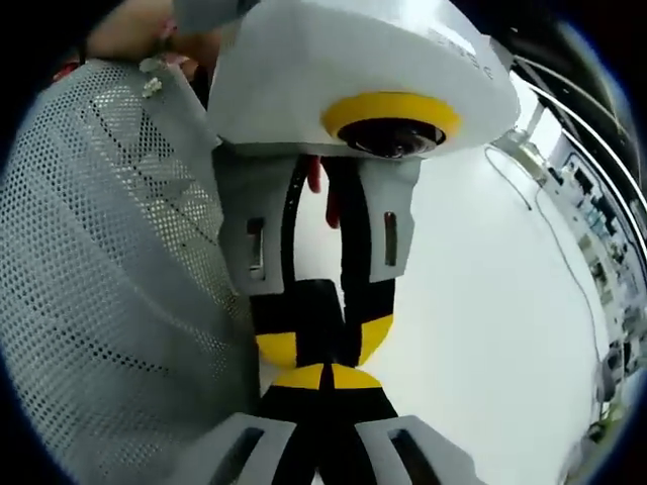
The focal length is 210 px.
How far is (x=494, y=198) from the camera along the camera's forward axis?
0.328 meters

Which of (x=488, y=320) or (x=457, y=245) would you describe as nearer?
(x=488, y=320)

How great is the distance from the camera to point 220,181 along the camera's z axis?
0.239ft

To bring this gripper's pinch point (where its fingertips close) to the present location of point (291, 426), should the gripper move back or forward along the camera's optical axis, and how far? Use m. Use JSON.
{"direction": "back", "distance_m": 0.076}

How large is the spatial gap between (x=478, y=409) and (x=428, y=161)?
403mm

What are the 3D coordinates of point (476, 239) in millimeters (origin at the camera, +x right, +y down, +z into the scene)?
(212, -28, 241)

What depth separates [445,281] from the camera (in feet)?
0.642

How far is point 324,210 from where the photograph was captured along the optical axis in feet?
0.736

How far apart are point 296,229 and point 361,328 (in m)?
0.122

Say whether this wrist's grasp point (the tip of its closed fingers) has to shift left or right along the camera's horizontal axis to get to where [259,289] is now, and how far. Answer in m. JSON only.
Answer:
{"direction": "left", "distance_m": 0.041}

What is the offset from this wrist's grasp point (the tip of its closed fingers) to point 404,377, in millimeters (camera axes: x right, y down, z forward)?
(52, 37, 14)

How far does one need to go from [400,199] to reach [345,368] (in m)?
0.090

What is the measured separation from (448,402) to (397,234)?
0.503ft

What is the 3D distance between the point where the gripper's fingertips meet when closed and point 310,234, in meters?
0.113

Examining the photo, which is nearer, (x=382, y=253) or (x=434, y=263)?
(x=382, y=253)

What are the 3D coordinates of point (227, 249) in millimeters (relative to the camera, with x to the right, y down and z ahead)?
(-42, -5, 86)

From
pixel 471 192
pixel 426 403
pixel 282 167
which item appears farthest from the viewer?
pixel 471 192

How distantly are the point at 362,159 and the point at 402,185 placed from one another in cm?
2.4

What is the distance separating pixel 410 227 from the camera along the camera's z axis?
10.3cm

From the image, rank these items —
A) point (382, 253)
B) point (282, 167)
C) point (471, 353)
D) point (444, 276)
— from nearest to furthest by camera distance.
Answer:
point (282, 167)
point (382, 253)
point (471, 353)
point (444, 276)

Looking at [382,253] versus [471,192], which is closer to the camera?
[382,253]

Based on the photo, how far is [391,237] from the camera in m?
0.104

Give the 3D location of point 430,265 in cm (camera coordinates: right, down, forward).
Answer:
(11.1, 0.5, 20.4)

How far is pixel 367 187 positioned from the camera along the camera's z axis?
0.089 m

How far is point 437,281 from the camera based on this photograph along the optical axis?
19.4 cm

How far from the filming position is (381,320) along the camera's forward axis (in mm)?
118
